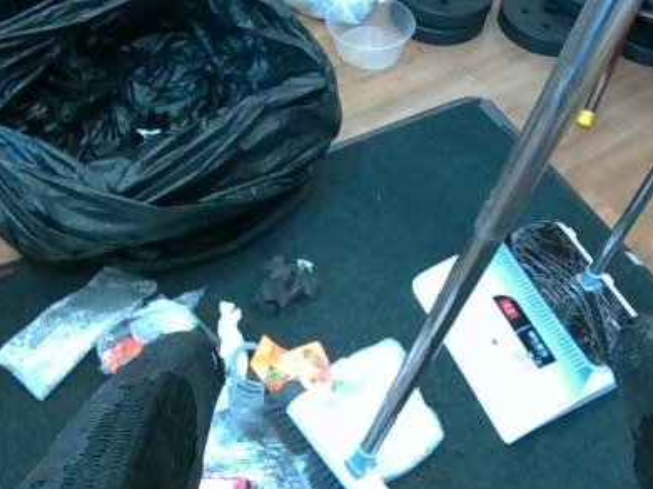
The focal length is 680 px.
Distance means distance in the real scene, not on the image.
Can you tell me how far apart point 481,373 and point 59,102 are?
2.253ft

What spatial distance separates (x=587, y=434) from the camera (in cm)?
84.1

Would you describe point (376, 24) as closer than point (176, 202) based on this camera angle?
No

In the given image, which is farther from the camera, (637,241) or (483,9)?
(483,9)

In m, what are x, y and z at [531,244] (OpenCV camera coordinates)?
(0.284, 0.000, 0.914)

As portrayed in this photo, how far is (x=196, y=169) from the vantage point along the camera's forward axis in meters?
0.860

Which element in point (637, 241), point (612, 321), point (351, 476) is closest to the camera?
point (351, 476)

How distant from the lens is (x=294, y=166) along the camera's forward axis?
96.0 cm

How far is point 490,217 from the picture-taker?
39.1 centimetres

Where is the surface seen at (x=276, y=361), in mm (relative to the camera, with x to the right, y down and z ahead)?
(-64, 152, 886)

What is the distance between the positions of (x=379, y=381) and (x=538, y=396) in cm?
20.9

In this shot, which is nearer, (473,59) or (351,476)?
(351,476)

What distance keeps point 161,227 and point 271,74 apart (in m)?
0.294

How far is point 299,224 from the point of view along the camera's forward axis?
1030 millimetres

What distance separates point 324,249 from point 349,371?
211 mm

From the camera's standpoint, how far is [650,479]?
8.7cm

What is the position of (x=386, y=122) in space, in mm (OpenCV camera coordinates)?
(106, -213, 1169)

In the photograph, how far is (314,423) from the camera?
741 millimetres

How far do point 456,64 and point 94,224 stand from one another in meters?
0.766

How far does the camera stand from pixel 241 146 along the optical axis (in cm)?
89.5

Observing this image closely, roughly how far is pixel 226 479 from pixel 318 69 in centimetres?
53.9

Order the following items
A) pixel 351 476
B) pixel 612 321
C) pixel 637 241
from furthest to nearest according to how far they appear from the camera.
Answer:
pixel 637 241 → pixel 612 321 → pixel 351 476

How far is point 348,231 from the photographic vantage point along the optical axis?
102.2cm
